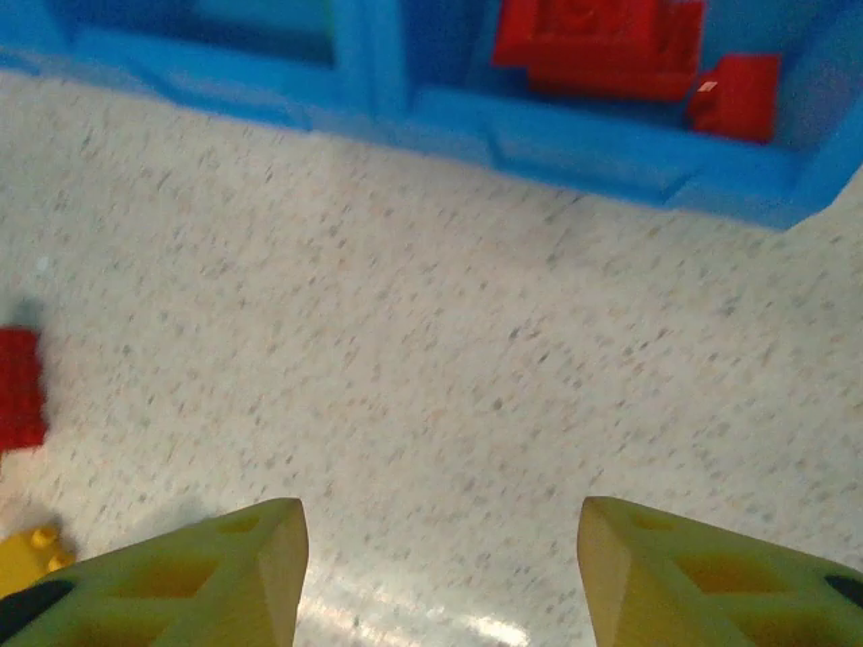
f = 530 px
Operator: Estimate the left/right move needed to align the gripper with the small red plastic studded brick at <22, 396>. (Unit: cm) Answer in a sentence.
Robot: To line the gripper up with the small red plastic studded brick at <22, 396>, it needs to move 20.9 cm to the left.
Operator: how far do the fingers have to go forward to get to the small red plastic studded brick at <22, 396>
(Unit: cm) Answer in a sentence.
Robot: The forward offset of the small red plastic studded brick at <22, 396> from the gripper's fingertips along the gripper's axis is 15.1 cm.
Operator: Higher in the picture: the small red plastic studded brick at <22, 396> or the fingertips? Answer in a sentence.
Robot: In the picture, the small red plastic studded brick at <22, 396> appears higher than the fingertips.
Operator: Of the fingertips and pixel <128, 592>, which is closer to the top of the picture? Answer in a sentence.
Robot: The fingertips are nearer the top of the picture than pixel <128, 592>.
